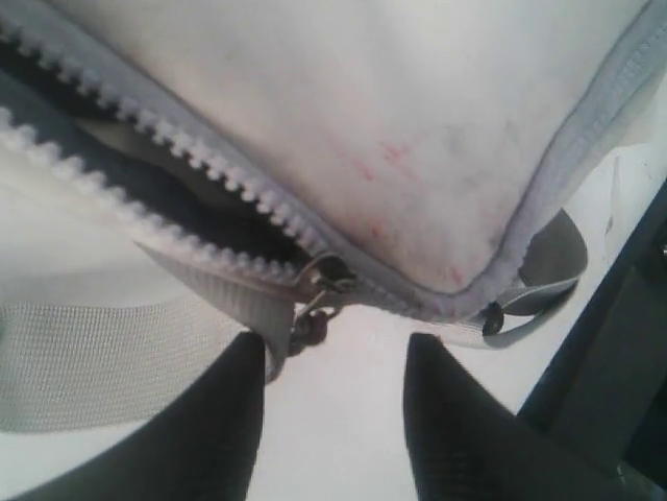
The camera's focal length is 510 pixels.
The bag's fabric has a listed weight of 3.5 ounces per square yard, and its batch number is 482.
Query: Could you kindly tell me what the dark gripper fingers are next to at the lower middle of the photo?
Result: A grey fabric strap
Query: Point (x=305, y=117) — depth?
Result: 11.1 cm
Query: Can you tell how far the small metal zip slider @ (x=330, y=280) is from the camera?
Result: 11.1 cm
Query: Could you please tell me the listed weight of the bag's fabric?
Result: The listed weight of the bag's fabric is 3.5 ounces per square yard.
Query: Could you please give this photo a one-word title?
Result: Zipper
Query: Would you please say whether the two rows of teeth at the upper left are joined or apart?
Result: The two rows of teeth are apart, leaving an open gap between them.
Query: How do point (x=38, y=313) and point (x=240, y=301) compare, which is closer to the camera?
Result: point (x=240, y=301)
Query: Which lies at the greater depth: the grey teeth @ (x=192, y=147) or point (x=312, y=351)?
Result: point (x=312, y=351)
